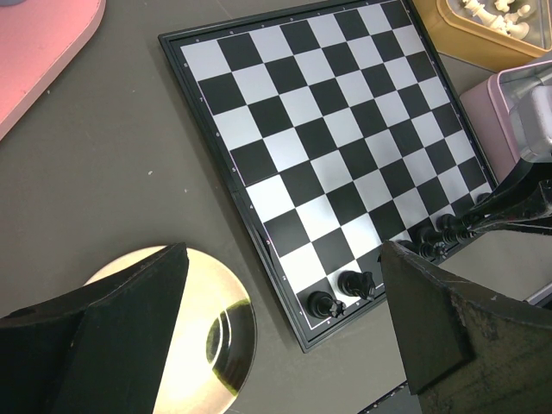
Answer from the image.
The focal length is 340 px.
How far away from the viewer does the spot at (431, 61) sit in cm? 41.3 cm
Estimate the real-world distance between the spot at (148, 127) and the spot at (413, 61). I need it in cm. 31.4 cm
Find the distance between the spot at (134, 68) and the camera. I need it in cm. 31.1 cm
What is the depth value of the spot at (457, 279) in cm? 9.7 cm
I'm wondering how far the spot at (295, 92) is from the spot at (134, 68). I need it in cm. 15.4 cm
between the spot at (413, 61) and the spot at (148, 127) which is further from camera the spot at (413, 61)
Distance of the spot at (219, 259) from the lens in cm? 30.8 cm
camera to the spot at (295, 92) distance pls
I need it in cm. 34.1 cm
